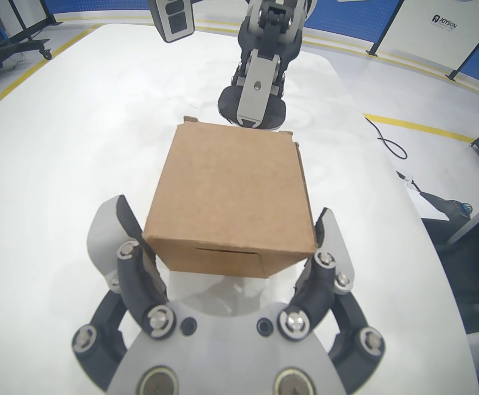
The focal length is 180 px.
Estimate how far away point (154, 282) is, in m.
0.076
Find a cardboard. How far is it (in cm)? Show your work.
Position in the image: (230, 209)
Edge pixels: (156, 190), (310, 213)
Span in pixels = sqrt((310 - 156)^2 + (213 - 190)^2) = 156 px
Real span ≈ 7.9 cm
Distance = focal length * real span / span in pixels = 180 * 7.9 / 156 = 9.1 cm
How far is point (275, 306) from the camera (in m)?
0.063
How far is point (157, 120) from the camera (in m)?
0.239
